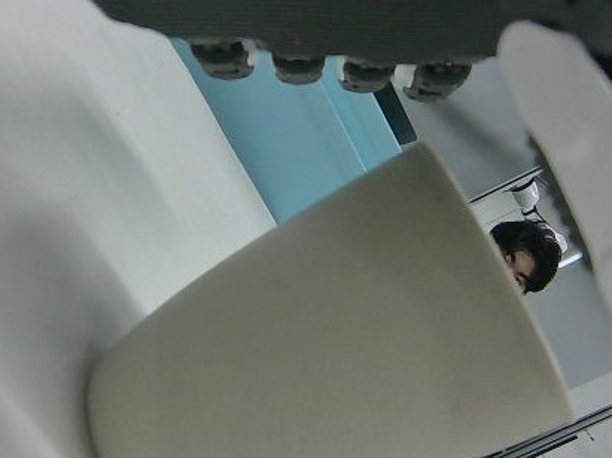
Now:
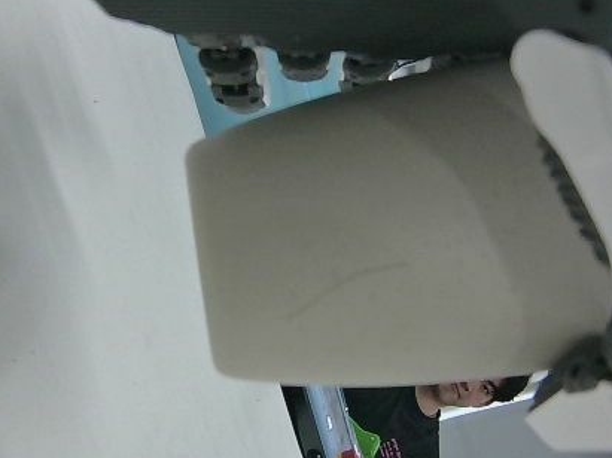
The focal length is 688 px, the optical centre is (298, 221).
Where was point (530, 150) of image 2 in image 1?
out of view
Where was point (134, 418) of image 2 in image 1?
hidden
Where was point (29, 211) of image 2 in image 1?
[106, 251]
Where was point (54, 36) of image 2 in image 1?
[66, 60]
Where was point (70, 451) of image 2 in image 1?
out of view
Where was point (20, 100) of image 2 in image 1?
[62, 140]
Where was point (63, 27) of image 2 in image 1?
[70, 48]
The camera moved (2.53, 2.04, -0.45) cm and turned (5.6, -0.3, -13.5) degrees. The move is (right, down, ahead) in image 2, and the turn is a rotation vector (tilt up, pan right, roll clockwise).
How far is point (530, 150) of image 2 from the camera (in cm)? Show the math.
Same point in image 1: out of view, so can't triangulate
Depth by eye ~ 11.1 cm
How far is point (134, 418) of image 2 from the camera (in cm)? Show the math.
Same point in image 1: hidden, so can't triangulate
Depth by eye ~ 27.9 cm
